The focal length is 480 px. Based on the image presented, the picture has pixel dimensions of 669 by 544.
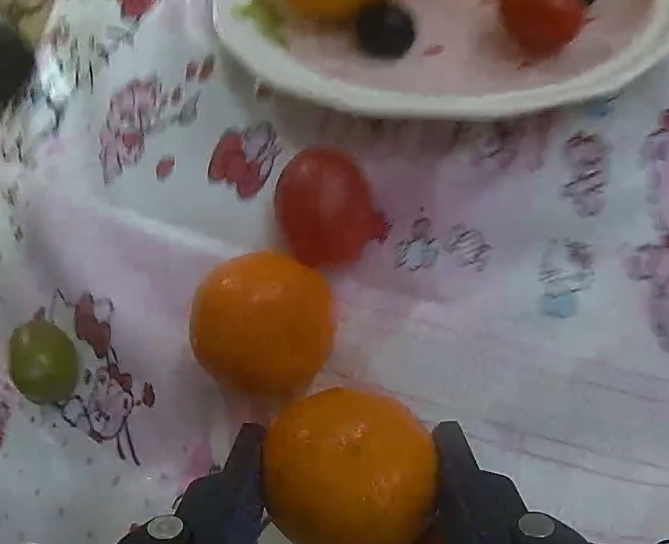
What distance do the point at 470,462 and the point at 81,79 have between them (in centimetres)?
24.0

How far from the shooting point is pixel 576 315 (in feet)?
0.406

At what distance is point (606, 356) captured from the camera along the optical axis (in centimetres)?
11.6

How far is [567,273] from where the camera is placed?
12.8 centimetres

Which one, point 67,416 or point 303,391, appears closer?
point 303,391

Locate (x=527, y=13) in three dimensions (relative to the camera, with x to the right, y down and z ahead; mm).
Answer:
(65, -91, 140)

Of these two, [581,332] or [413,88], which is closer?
[581,332]

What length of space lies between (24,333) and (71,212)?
0.057 m

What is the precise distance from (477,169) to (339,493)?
10.4 centimetres

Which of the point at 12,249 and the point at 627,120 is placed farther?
the point at 12,249

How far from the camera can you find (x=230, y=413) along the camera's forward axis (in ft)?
0.492

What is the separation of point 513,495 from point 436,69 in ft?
0.471

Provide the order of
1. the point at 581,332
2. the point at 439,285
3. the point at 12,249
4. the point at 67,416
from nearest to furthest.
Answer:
the point at 581,332
the point at 439,285
the point at 67,416
the point at 12,249

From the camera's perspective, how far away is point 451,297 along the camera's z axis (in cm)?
14.0

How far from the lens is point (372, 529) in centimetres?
9.2

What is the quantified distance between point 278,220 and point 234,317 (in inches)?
1.43

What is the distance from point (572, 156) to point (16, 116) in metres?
0.269

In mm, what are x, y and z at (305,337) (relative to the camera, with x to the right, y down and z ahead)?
(-8, 18, 130)

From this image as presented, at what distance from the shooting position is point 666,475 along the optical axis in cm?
9.8

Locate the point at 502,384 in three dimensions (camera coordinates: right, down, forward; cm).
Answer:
(4.7, 3.1, 12.6)

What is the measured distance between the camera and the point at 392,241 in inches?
5.93

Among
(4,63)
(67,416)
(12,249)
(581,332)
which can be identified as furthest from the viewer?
(12,249)

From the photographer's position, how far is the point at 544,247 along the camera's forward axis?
13.3 cm
